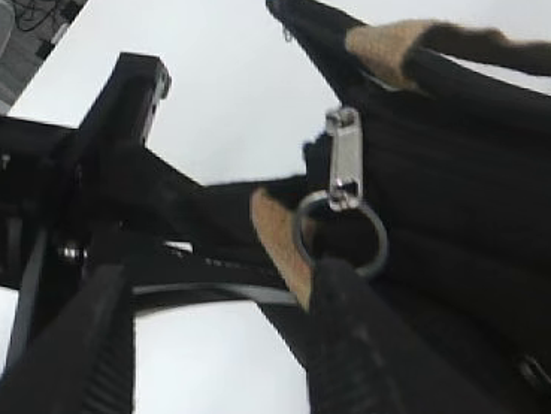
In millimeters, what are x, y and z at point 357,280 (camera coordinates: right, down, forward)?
(12, 11, 112)

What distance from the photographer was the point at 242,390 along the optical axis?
0.385 m

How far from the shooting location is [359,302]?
104 millimetres

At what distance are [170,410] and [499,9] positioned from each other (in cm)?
27.6

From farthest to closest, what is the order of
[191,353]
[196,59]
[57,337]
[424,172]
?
[196,59] → [191,353] → [424,172] → [57,337]

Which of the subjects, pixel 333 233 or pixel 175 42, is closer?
pixel 333 233

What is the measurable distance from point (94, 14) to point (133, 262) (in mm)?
489

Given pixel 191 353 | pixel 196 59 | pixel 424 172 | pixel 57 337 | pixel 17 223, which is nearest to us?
pixel 57 337

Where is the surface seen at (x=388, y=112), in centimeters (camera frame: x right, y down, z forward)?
(2.6, -2.2, 16.9)

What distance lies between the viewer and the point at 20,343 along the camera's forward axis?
0.213 m

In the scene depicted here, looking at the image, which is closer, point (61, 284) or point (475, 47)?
point (475, 47)

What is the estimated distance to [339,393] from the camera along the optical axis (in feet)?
0.328

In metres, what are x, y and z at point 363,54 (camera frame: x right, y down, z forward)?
(0.020, -0.035, 0.167)

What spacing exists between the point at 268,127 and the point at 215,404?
6.49 inches

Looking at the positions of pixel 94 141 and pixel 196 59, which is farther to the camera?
pixel 196 59

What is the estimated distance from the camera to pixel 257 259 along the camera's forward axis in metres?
0.190

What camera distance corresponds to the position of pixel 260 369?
38.4cm

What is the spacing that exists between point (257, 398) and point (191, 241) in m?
0.200

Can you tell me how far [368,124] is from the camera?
17.1 centimetres

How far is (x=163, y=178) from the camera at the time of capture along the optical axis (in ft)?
0.685

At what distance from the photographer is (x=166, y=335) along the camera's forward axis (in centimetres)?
43.5

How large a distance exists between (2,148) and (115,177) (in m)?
0.036

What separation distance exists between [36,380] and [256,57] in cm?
41.5
